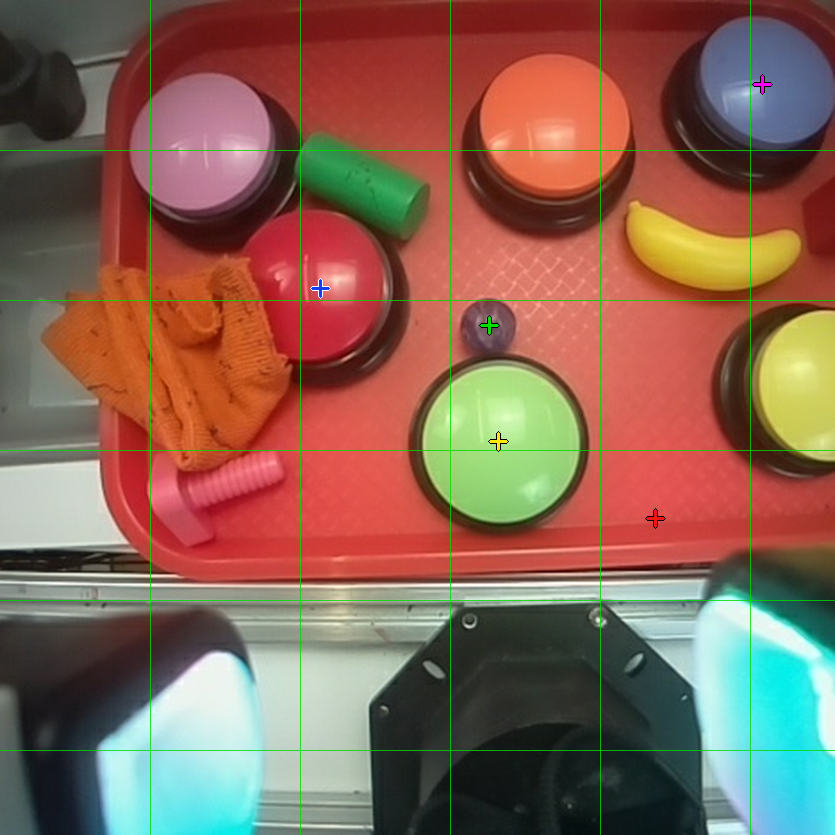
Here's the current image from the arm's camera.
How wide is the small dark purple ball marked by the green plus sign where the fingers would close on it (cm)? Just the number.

2.6

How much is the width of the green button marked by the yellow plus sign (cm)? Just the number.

8.1

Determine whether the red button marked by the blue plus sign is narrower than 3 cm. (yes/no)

no

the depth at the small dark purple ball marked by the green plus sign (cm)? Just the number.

27.5

